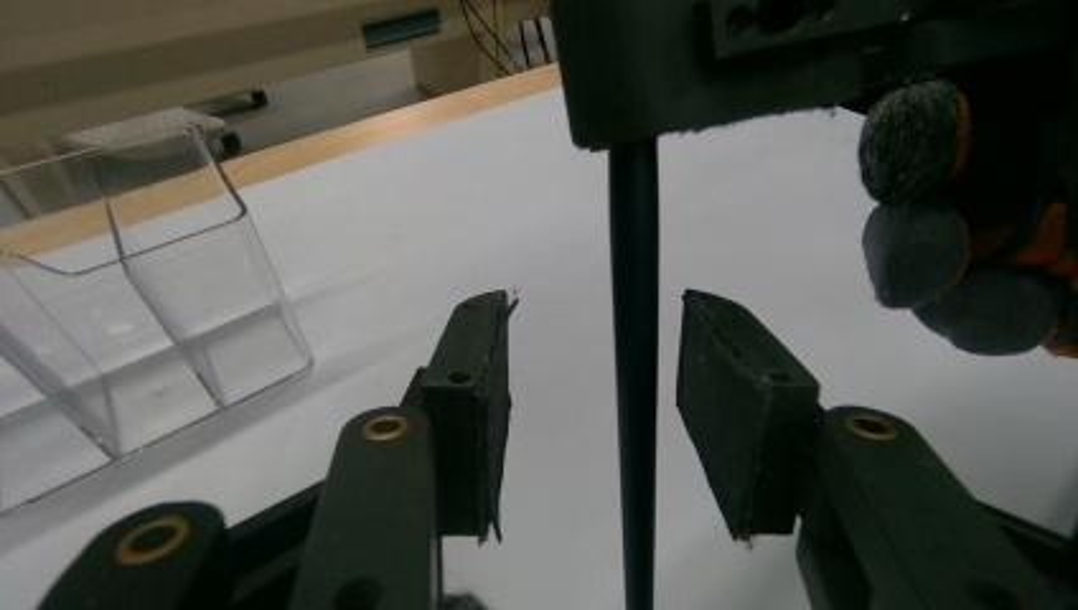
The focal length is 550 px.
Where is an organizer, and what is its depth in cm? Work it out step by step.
Location: (151, 334)
Edges: (36, 162), (158, 439)
Apparent span = sqrt((158 - 36)^2 + (439 - 162)^2) = 303 px
True span ≈ 11.5 cm
Depth = focal length * true span / apparent span = 550 * 11.5 / 303 = 20.9 cm
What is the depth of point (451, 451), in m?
0.077
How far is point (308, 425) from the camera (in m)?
0.236
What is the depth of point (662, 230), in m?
0.332
